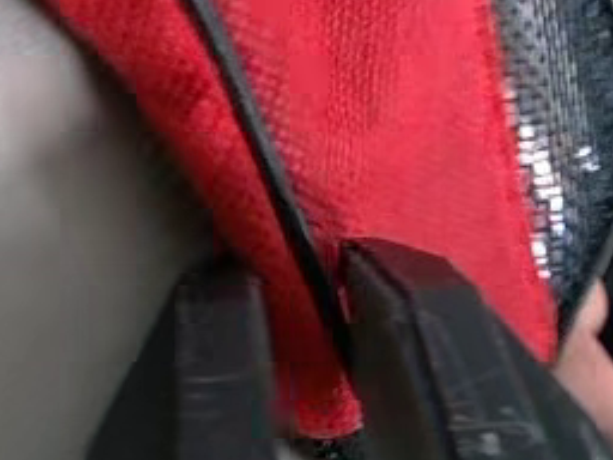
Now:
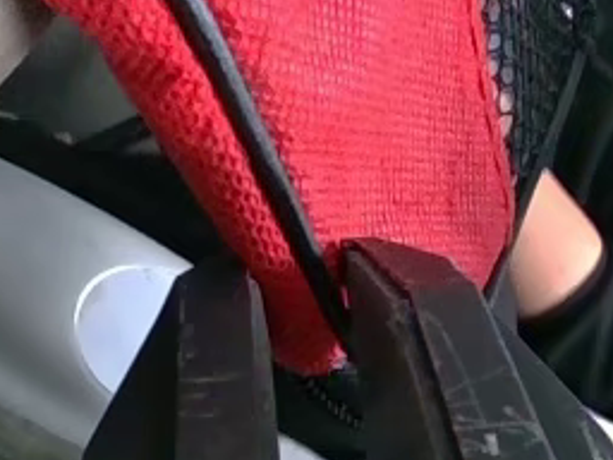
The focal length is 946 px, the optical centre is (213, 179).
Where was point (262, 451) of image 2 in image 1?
on the gripper
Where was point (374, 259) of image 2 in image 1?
on the gripper
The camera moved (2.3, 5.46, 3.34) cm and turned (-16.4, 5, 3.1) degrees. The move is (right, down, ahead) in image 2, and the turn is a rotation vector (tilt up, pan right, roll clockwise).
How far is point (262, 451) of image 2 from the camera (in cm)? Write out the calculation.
Match in image 1: it moves with the camera, so can't triangulate
Depth by eye ≈ 6.8 cm
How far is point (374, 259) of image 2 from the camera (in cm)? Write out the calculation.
Match in image 1: it moves with the camera, so can't triangulate
Depth by eye ≈ 9.1 cm
